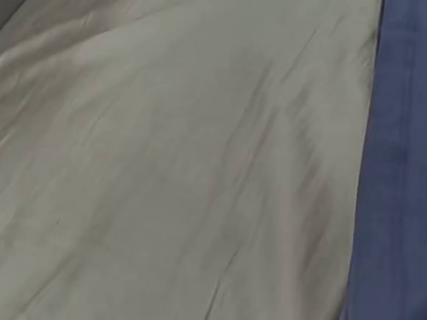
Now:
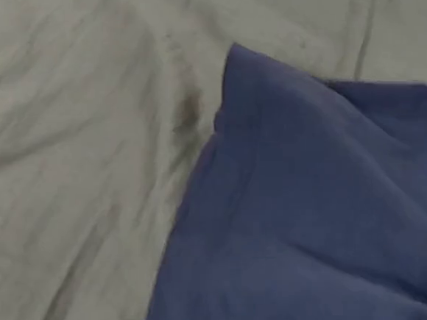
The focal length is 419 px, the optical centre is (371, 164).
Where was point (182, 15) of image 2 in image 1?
out of view
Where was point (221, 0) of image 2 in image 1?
out of view
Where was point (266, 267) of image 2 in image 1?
out of view
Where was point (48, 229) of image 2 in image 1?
[305, 0]
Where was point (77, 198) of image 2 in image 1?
out of view
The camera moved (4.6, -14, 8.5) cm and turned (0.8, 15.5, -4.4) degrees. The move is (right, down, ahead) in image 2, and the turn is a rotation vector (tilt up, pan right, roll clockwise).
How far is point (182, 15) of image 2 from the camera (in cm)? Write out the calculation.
Match in image 1: out of view, so can't triangulate
Depth ≈ 24.2 cm
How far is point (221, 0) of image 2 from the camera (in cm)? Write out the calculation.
Match in image 1: out of view, so can't triangulate
Depth ≈ 25.5 cm
